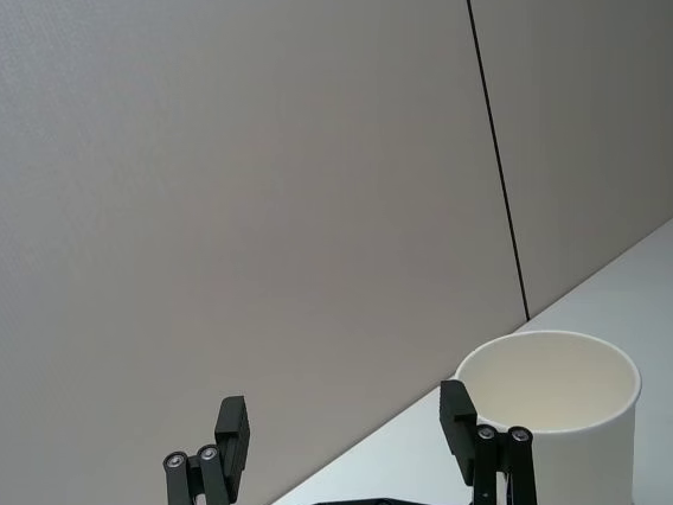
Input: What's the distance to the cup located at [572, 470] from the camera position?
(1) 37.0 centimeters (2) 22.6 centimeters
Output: (2) 22.6 centimeters
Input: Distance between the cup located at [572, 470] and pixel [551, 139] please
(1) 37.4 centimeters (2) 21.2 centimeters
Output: (1) 37.4 centimeters
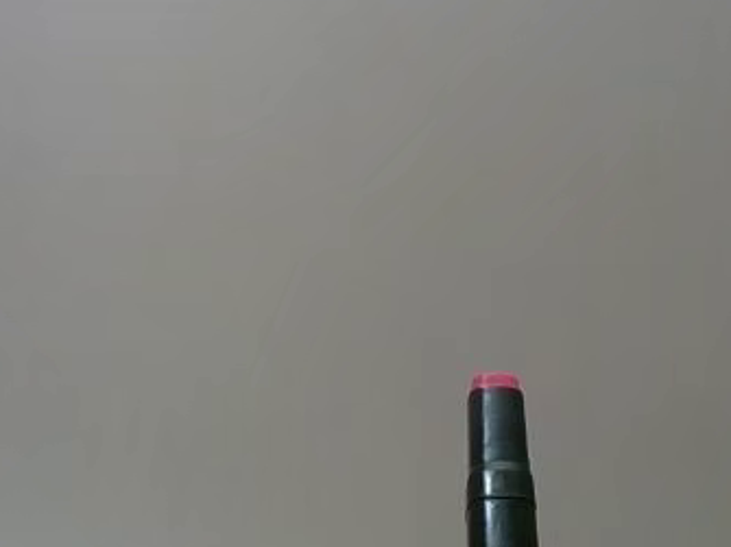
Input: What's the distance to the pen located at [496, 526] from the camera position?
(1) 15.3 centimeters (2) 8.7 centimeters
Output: (1) 15.3 centimeters
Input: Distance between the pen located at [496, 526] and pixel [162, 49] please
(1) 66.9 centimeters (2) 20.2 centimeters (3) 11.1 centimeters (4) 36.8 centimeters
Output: (4) 36.8 centimeters
